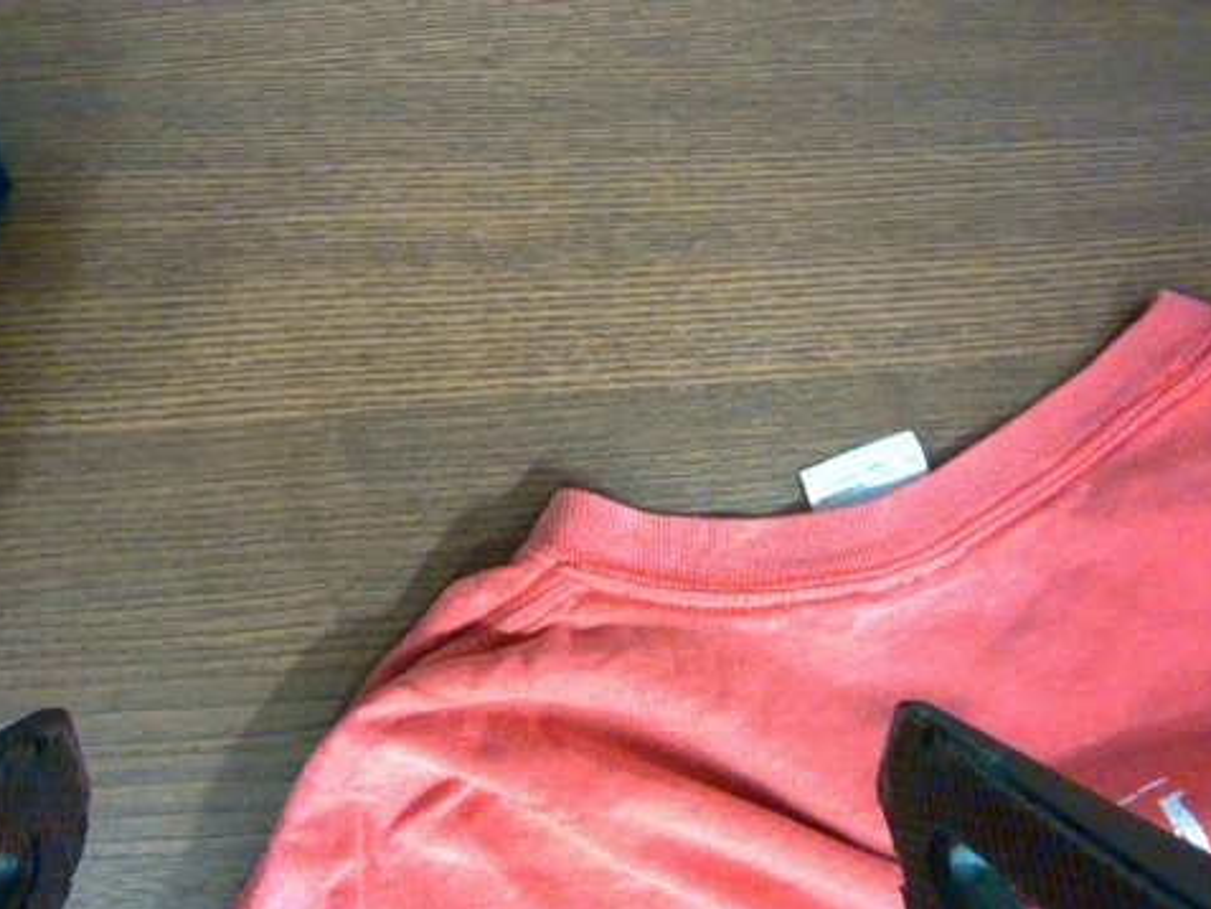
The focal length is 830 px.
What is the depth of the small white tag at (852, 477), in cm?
23.1
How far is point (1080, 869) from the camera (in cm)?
6.5
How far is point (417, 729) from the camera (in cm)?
19.8
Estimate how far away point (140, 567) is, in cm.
20.4
